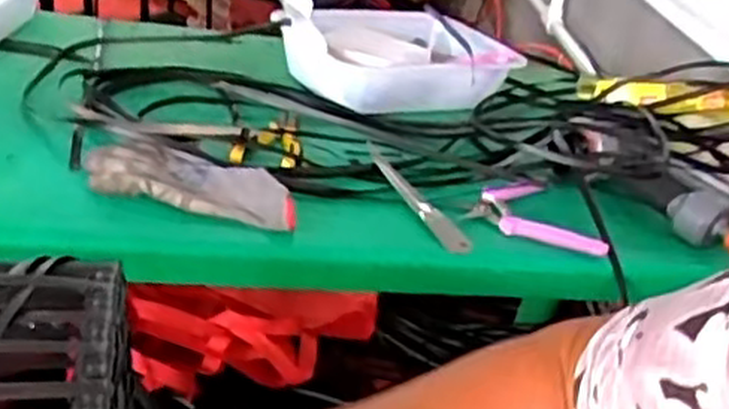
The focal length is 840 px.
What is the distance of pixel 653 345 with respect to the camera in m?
0.292

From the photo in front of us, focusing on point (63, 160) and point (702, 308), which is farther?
point (63, 160)

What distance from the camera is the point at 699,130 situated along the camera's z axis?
3.385 feet

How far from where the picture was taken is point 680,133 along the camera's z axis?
3.319 feet

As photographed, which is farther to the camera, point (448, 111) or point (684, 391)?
point (448, 111)

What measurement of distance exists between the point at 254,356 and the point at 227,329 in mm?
55

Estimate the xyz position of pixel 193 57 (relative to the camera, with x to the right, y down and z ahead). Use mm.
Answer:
(-209, -176, 1037)

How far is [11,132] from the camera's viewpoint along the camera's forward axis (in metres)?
0.814

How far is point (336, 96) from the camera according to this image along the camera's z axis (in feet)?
3.400

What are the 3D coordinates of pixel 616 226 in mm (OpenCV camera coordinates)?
(256, 24, 875)

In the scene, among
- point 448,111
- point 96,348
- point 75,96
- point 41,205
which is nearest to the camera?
point 96,348

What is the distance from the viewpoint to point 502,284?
30.52 inches

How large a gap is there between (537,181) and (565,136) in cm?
5.8

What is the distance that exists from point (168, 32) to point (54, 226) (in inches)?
19.03

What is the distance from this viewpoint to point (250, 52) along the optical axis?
3.524 feet

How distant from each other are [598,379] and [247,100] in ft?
2.327

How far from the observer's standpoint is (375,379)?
1298 millimetres

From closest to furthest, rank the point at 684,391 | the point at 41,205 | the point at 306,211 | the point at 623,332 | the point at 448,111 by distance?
the point at 684,391 → the point at 623,332 → the point at 41,205 → the point at 306,211 → the point at 448,111

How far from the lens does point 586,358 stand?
326mm

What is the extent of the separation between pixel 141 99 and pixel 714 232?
0.611 m

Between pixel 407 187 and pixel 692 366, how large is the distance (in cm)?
57.9

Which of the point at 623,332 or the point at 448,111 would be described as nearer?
the point at 623,332

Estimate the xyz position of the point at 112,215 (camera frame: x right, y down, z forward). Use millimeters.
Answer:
(-211, 10, 697)
